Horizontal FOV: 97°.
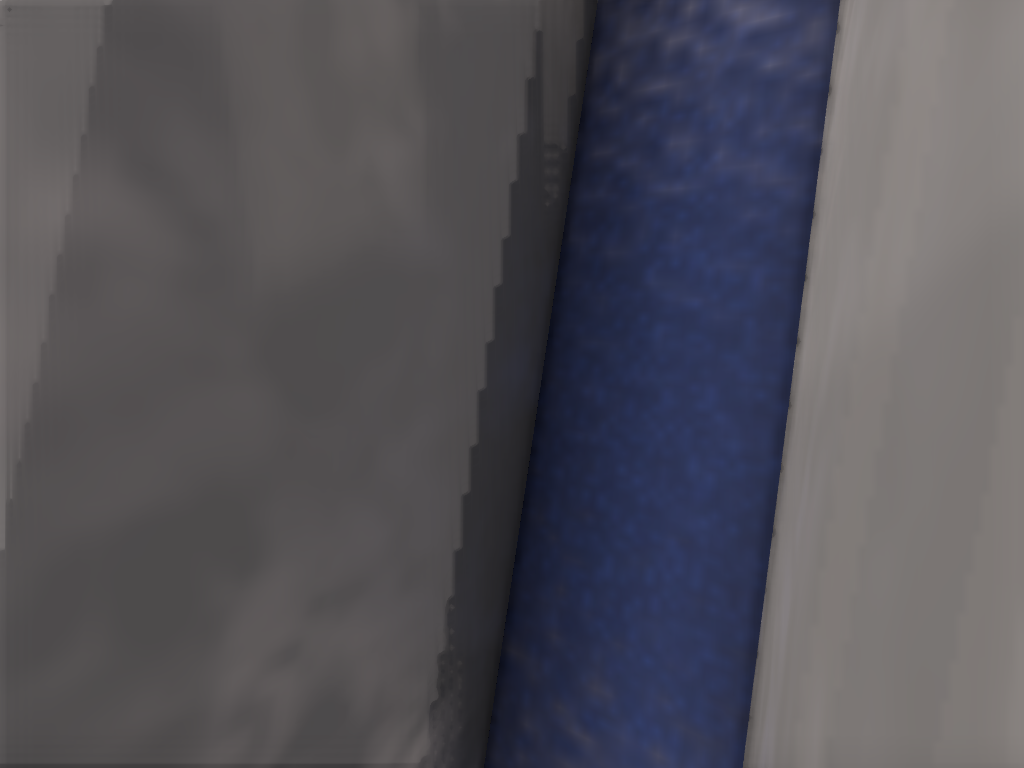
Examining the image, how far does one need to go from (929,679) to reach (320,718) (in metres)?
0.139

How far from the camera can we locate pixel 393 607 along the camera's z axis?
0.140 meters

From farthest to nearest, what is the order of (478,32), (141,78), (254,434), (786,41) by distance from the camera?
1. (786,41)
2. (478,32)
3. (254,434)
4. (141,78)

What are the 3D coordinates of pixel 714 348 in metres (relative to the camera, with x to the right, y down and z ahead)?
(0.080, -0.014, 0.181)

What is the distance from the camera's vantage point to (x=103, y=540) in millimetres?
74

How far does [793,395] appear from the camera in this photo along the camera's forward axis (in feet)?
0.490

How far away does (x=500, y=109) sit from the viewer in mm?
160

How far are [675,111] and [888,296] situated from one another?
0.193 metres

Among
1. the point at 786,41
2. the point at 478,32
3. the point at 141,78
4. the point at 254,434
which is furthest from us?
the point at 786,41

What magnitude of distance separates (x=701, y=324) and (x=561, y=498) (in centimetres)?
9.5

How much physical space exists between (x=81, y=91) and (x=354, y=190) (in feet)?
0.164

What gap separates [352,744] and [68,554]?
0.329 ft

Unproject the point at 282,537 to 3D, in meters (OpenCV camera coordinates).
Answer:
(-0.052, 0.035, 0.103)

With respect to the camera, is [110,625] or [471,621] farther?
[471,621]

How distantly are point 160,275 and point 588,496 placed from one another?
6.56 inches

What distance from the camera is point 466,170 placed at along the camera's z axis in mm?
147

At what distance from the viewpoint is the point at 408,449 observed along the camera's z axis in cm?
13.7

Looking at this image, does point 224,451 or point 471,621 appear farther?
point 471,621

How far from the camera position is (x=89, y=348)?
0.070 metres

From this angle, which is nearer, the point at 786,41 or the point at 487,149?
the point at 487,149

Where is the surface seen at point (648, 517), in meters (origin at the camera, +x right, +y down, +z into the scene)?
(0.056, 0.054, 0.186)

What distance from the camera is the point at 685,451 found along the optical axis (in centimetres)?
18.2

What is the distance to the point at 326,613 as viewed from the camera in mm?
117
